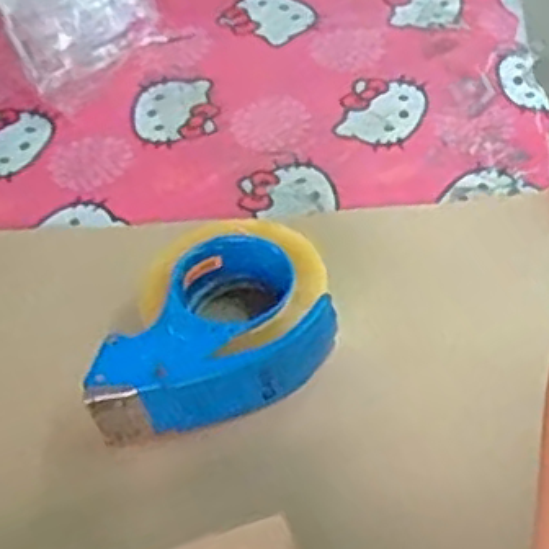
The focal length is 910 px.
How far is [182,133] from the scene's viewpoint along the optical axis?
2.574 feet

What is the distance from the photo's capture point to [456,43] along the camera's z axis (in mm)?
816

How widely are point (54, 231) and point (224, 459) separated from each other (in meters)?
0.246

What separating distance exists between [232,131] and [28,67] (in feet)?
0.640

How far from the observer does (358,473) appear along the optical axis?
570 millimetres

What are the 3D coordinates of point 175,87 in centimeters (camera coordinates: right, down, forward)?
(-8.5, -16.3, 81.1)

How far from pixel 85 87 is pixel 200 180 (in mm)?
145

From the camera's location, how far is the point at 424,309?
62.3 centimetres

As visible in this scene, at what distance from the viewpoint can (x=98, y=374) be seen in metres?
0.569

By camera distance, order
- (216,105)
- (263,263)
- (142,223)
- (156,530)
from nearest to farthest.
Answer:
(156,530), (263,263), (142,223), (216,105)

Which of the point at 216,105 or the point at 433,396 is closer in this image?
the point at 433,396

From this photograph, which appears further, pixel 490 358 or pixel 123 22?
pixel 123 22

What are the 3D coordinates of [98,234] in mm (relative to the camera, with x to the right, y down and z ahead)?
(-131, -30, 709)

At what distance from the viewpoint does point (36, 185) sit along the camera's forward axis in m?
0.754

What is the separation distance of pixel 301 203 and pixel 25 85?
0.280 meters

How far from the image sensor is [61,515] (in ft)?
1.957

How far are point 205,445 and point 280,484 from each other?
2.28 inches

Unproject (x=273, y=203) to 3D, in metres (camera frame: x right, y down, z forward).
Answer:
(0.000, -0.055, 0.716)

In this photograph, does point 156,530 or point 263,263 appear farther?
point 263,263

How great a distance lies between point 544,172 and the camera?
70.2cm

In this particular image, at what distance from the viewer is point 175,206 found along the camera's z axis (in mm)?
720

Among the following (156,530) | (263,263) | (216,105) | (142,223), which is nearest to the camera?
(156,530)

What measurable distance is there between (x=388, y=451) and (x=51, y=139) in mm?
405
